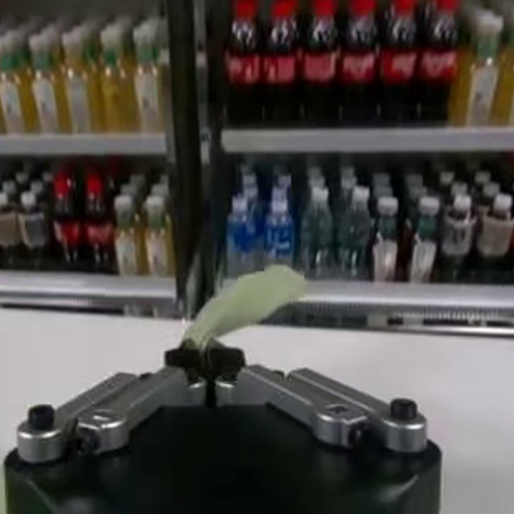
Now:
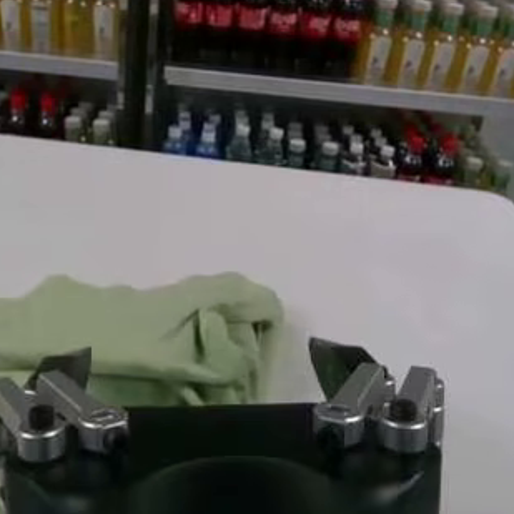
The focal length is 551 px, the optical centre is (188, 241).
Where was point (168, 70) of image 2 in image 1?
[226, 136]
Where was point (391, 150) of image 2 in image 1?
[508, 200]
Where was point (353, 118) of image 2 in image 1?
[451, 160]
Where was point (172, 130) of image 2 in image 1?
[236, 202]
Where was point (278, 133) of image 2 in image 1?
[363, 194]
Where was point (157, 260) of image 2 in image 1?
out of view
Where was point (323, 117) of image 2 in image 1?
[414, 162]
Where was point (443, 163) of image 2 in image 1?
out of view
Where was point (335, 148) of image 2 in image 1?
[435, 205]
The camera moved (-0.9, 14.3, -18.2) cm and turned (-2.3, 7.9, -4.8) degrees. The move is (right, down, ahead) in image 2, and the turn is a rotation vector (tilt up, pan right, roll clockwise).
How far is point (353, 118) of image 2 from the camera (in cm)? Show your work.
Same point in image 1: (451, 160)
Lens distortion: small
Corrected for the turn = (451, 160) rotated by (2.3, -7.9, 4.8) degrees = (371, 160)
Disparity in y = 160 - 118 = 42 px
Pixels from centre = 160 - 241 = -81 px
Depth = (focal length * move down - pixels from centre * move ahead) / disparity = (551 * 14.3 - (-81) * (-18.2)) / 42 = (7879.3 - 1474.2) / 42 = 6405.1 / 42 = 152.5 cm
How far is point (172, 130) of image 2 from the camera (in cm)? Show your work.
Same point in image 1: (236, 202)
Lens distortion: small
Corrected for the turn = (236, 202) rotated by (2.3, -7.9, 4.8) degrees = (164, 181)
Disparity in y = 181 - 130 = 51 px
Pixels from centre = 181 - 241 = -60 px
Depth = (focal length * move down - pixels from centre * move ahead) / disparity = (551 * 14.3 - (-60) * (-18.2)) / 51 = (7879.3 - 1092) / 51 = 6787.3 / 51 = 133.1 cm
